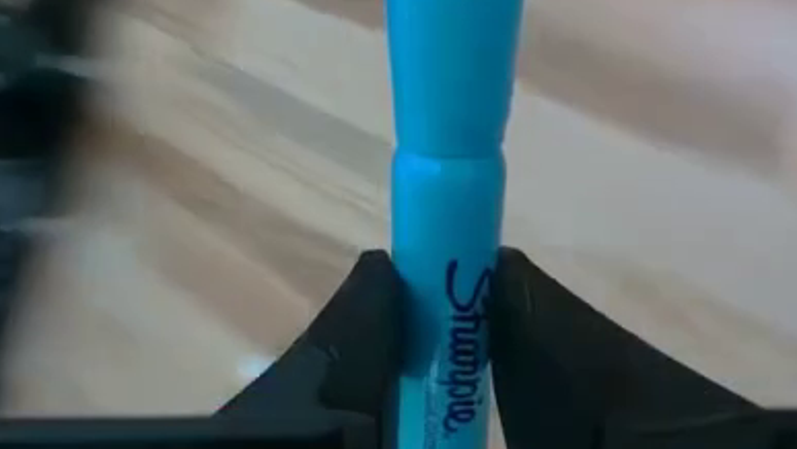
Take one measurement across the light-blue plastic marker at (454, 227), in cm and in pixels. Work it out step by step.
True size ≈ 1.4 cm
Endpoints: (392, 227), (499, 227)
Size in pixels = 499 - 392 = 107 px
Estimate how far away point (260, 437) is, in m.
0.036
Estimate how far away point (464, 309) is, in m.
0.090
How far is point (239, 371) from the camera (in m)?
0.345
